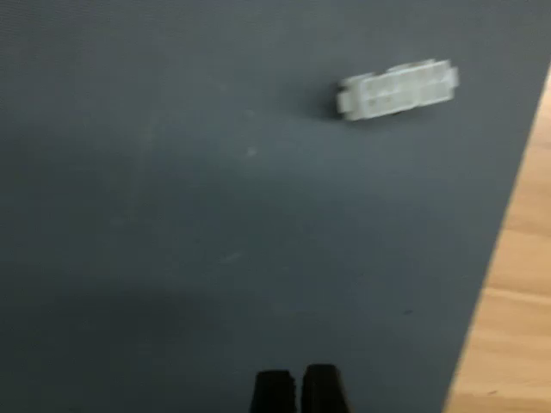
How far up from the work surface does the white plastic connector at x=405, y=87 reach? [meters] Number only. 0.024
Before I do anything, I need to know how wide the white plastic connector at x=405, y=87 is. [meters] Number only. 0.012
